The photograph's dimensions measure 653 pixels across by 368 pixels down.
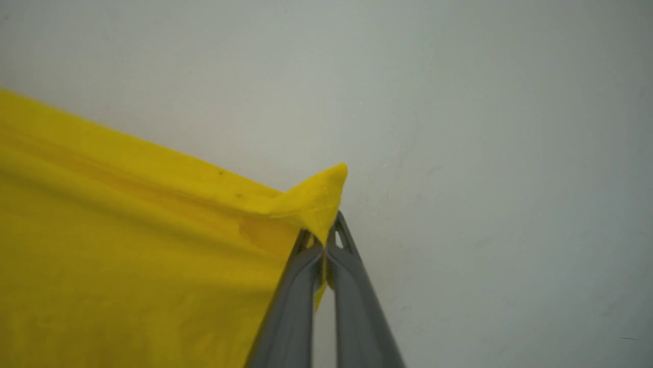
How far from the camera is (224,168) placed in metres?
0.214

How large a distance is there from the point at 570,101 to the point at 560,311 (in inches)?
9.53

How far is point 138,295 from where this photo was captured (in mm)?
194

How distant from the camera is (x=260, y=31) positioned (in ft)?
0.637

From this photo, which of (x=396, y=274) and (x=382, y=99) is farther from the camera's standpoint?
(x=396, y=274)

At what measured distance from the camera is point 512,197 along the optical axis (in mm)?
238

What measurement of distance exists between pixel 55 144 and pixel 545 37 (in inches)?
15.94

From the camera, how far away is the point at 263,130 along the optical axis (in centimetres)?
20.8

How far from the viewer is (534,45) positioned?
21.1cm

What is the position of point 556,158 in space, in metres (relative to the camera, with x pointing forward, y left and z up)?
(0.229, -0.218, 0.023)

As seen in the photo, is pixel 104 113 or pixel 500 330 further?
pixel 500 330

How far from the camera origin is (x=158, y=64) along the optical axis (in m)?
0.190

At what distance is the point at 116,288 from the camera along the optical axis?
0.632 feet

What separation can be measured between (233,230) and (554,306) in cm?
36.7

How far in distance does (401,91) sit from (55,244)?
302 millimetres

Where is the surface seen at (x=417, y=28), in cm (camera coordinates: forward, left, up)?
(20.5, -7.7, 12.7)

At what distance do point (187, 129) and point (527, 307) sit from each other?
1.308 feet

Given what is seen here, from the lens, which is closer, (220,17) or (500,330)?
(220,17)

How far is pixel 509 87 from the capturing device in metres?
0.216

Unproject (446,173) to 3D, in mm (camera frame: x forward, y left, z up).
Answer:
(230, -112, 9)

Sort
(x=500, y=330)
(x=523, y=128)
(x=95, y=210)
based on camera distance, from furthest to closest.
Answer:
(x=500, y=330)
(x=523, y=128)
(x=95, y=210)

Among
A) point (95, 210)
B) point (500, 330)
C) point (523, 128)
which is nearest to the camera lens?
point (95, 210)

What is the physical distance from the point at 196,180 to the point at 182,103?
63 millimetres
